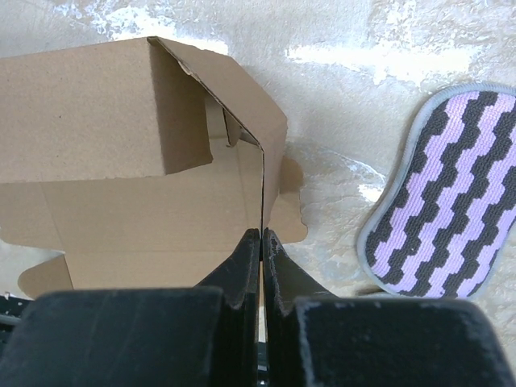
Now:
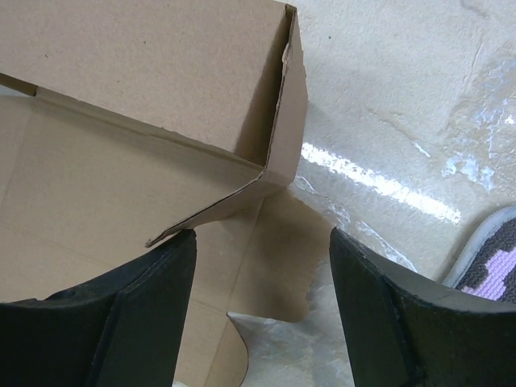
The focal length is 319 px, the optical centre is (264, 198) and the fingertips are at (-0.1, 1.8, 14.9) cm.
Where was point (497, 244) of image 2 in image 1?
[430, 131]
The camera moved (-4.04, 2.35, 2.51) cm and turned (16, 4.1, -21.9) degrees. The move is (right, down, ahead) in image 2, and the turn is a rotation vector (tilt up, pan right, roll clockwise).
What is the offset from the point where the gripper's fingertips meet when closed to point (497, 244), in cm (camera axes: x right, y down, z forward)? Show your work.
Same point in image 1: (430, 131)
Lens distortion: small
With the camera's turn undone = (430, 131) rotated by (-16, -4.1, 21.9) degrees = (399, 280)
Parallax in x = 399 - 497 = -98 px
Pixels from centre = 399 - 264 = 135 px
Depth = (focal length * move right - pixels from centre * move ahead) / parallax = (319 * (-4.04) - 135 * 2.51) / (-98) = (-1288.76 - 338.85) / (-98) = -1627.61 / (-98) = 16.6 cm
Right of the camera: about 12.4 cm
Down from the camera: about 2.5 cm
Offset = (right, down, depth) - fingertips = (12.4, 2.5, 16.6) - (-0.1, 1.8, 14.9) = (12.5, 0.7, 1.7) cm
If I closed now, would that point be between the fingertips? no
